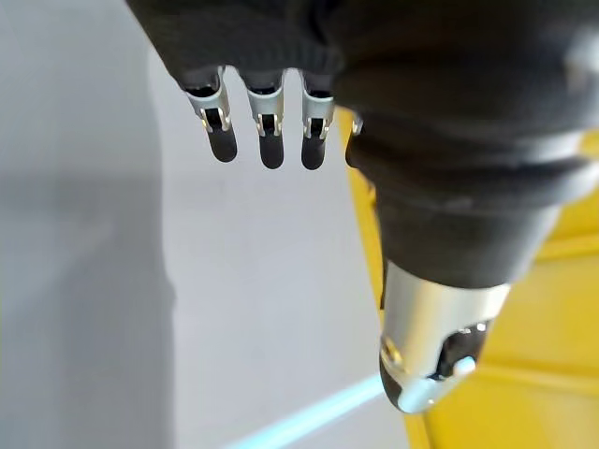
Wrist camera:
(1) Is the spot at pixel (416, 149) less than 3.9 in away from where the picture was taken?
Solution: yes
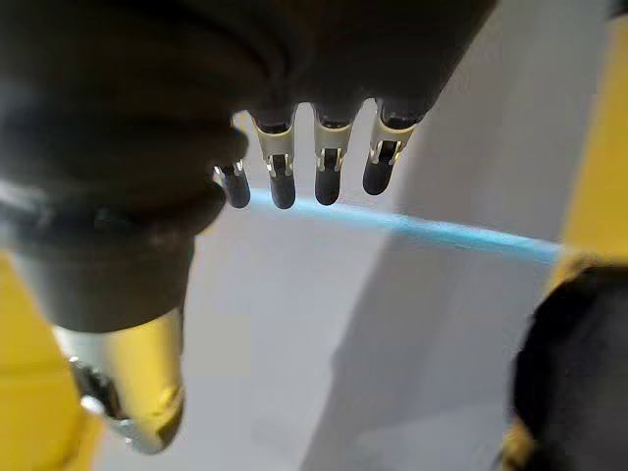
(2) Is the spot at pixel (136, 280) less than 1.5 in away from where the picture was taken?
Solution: no
